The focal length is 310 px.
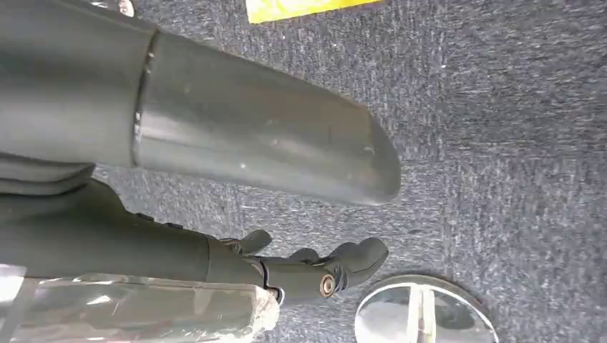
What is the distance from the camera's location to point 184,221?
0.92 metres

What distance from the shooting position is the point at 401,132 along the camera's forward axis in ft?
2.00

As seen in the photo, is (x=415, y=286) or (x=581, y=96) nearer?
(x=581, y=96)

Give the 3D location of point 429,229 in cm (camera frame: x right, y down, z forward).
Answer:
(26.2, 11.6, 64.8)

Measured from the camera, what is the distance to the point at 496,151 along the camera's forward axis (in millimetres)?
560

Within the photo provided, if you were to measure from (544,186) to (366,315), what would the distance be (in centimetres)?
46.6

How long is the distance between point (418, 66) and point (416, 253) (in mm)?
388

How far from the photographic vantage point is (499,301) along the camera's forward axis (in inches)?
25.08

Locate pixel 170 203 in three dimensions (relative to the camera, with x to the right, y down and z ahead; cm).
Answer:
(-39.3, 8.7, 91.0)

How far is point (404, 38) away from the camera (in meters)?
0.56

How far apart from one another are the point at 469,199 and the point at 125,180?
0.94 metres

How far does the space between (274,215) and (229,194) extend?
13.7 centimetres

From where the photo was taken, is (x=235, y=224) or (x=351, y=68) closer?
(x=351, y=68)

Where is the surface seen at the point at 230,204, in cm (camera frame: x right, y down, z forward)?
(-19.7, 8.1, 82.8)

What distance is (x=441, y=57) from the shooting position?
0.55 meters

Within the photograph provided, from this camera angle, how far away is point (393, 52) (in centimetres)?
57.5

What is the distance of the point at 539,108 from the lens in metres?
0.52

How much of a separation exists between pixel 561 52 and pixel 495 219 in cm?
30.3

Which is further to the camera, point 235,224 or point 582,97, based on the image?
point 235,224

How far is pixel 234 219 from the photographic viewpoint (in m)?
0.84

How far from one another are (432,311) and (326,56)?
1.955ft
